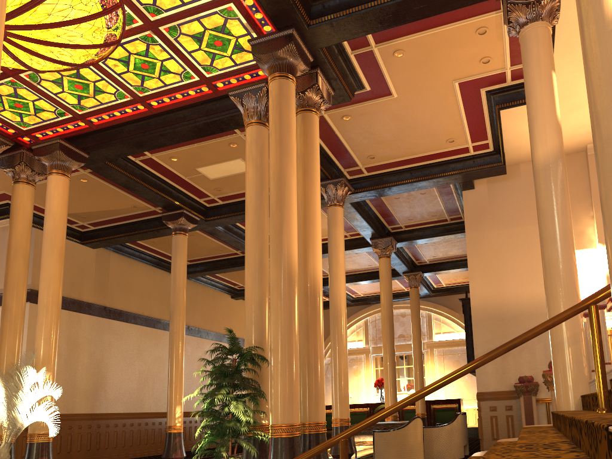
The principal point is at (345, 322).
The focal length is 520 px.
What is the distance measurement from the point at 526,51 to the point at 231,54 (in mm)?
4080

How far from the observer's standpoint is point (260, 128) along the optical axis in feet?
25.6

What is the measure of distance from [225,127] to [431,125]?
3737 mm

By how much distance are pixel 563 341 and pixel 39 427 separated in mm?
7858

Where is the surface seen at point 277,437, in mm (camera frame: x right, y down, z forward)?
(-784, 1328, 5964)

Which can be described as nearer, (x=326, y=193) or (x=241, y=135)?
(x=241, y=135)

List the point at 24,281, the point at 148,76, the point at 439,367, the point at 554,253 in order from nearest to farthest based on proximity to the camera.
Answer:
the point at 554,253
the point at 148,76
the point at 24,281
the point at 439,367

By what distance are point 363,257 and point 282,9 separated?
11502mm

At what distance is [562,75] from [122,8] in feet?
21.8

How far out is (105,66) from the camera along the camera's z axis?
300 inches

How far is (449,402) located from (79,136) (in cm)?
1457

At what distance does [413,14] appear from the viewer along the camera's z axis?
6.51 metres

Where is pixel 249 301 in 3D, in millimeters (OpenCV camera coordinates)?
(-1378, -290, 7327)

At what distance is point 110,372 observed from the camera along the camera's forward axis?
14845 mm

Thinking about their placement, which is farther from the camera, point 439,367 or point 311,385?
point 439,367

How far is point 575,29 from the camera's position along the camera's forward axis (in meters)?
7.49

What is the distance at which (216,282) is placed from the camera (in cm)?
1969

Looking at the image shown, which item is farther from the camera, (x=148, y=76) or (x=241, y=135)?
(x=241, y=135)

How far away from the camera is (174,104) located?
8.58 metres

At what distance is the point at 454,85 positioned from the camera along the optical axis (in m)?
8.45

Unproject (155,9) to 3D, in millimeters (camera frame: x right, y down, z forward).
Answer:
(-2496, -3979, 6610)

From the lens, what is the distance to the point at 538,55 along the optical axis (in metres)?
5.97

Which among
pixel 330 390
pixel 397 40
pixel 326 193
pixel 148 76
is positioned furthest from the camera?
pixel 330 390
